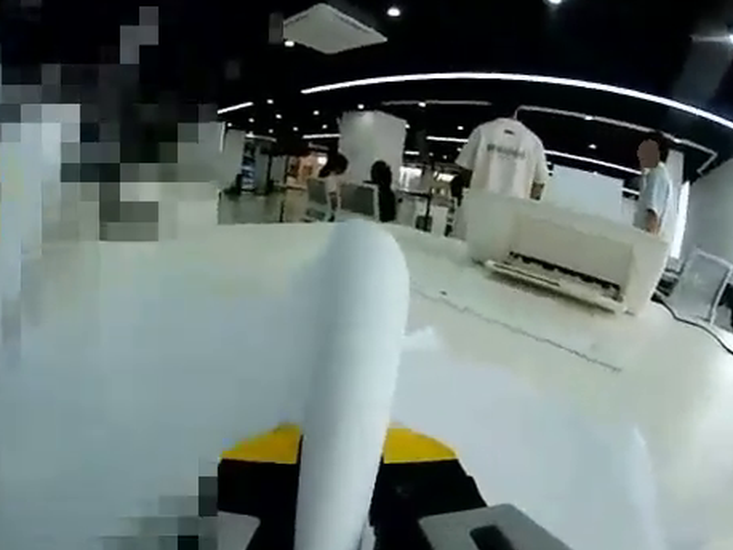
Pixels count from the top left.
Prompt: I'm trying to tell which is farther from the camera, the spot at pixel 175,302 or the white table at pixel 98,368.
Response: The spot at pixel 175,302, I'd say.

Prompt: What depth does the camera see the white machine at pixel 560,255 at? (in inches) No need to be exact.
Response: 22 in, roughly.

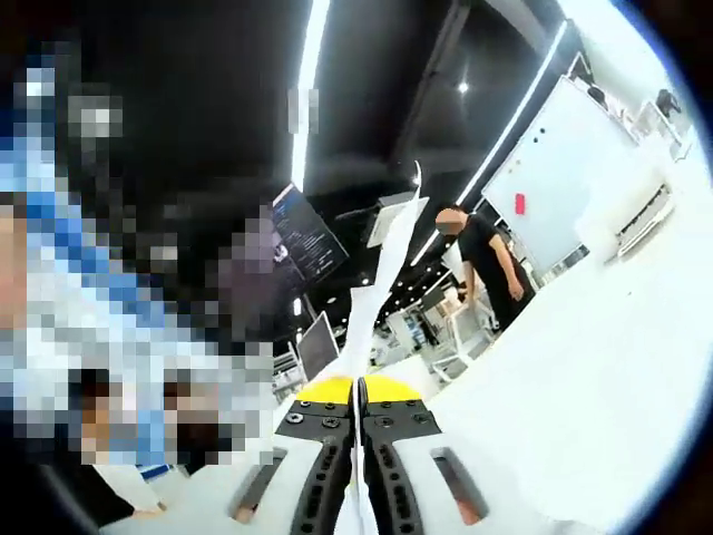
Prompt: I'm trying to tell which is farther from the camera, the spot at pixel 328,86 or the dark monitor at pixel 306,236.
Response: The spot at pixel 328,86, I'd say.

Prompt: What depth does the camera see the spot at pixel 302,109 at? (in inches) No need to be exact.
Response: 56 in, roughly.

